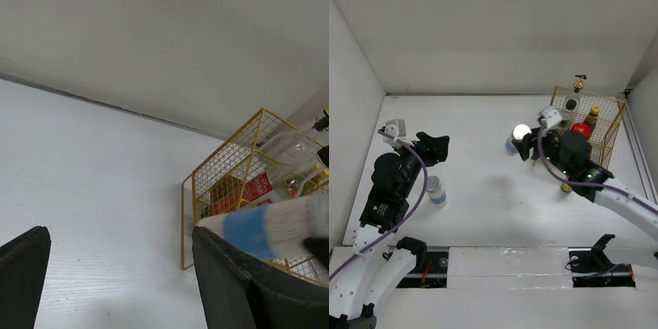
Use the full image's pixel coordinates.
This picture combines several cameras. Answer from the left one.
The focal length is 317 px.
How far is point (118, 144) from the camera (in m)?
0.657
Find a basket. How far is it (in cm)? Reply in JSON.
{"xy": [227, 173], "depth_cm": 57.6}
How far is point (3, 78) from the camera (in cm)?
59.8
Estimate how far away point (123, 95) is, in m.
0.721
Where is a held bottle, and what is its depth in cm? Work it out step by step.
Position in the image: (272, 227)
Edge pixels: (266, 205), (277, 258)
Span in pixels = √((277 - 266)² + (258 - 205)²) = 54 px
Physical span ≈ 5.3 cm
Distance = focal length × physical span / span in pixels = 317 × 5.3 / 54 = 31.1 cm
